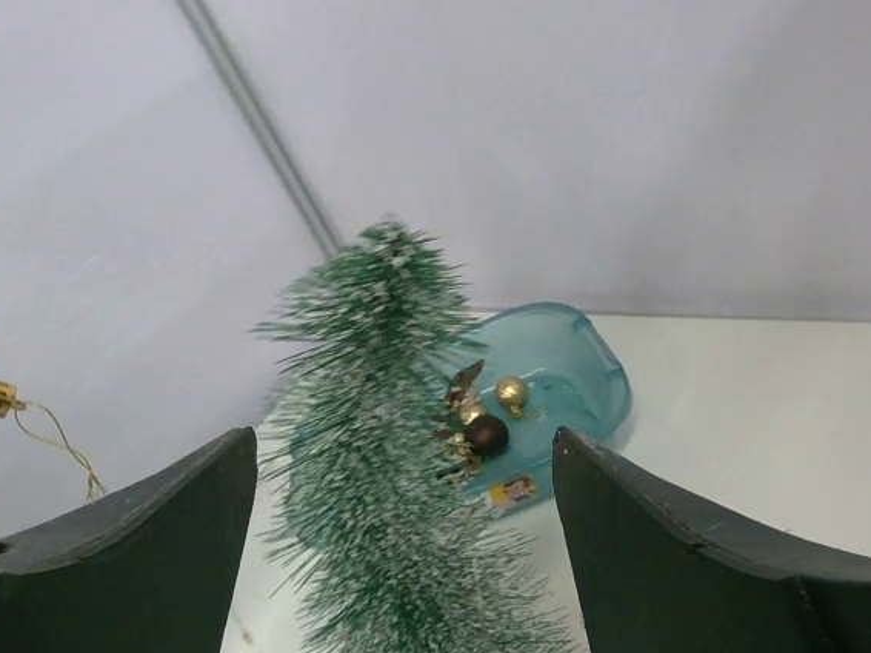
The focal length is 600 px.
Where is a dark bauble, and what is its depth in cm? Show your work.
Location: (487, 435)
Edge pixels: (476, 417), (498, 453)
Size in the image = sqrt((498 - 476)^2 + (453 - 417)^2) = 42 px
Real size: about 4.5 cm
Distance = focal length * real size / size in the image = 600 * 4.5 / 42 = 64.3 cm
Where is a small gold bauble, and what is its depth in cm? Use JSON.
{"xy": [511, 391], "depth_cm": 69.2}
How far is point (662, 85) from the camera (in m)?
0.566
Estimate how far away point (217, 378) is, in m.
0.919
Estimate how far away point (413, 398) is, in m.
0.213
